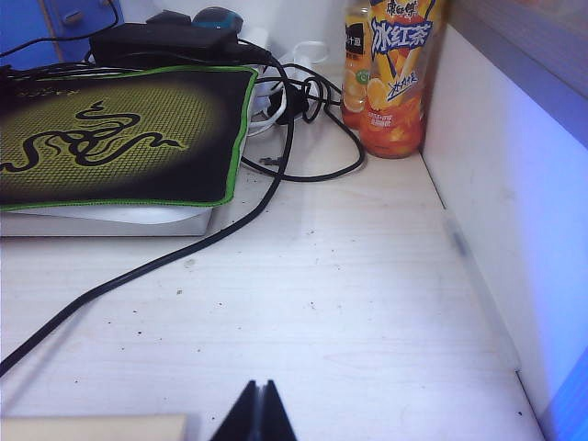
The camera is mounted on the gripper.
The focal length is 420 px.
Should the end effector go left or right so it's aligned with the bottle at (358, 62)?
right

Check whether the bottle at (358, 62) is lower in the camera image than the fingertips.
no

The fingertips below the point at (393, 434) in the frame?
no

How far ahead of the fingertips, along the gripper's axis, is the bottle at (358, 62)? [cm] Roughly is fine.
approximately 41 centimetres

